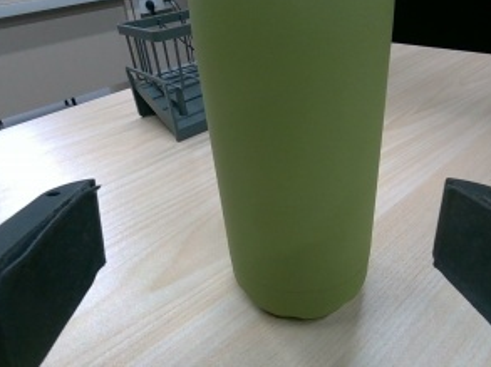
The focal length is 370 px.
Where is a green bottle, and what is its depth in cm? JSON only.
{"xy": [292, 133], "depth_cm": 12.0}
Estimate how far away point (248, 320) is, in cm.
17.7
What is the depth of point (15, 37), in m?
1.357
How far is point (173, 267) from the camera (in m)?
0.213
